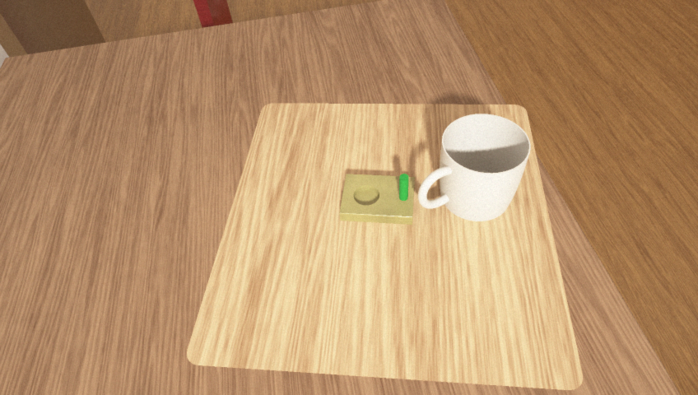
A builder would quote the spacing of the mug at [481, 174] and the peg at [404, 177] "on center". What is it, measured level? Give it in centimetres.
9
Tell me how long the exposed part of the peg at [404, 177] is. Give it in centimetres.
4
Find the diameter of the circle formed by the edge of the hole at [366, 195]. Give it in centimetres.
3
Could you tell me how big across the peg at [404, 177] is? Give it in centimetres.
1
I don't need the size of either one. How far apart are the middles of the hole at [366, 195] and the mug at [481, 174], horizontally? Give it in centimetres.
13
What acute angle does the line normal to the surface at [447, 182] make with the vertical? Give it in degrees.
87
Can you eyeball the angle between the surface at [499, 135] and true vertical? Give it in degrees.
1
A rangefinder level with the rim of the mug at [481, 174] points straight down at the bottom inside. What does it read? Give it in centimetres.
9
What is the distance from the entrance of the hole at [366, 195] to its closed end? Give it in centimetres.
1
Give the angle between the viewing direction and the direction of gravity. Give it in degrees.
40
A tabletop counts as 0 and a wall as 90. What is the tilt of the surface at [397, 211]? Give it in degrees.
0
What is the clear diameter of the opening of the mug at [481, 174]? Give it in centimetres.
9
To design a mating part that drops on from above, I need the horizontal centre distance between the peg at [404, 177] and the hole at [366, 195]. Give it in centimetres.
4
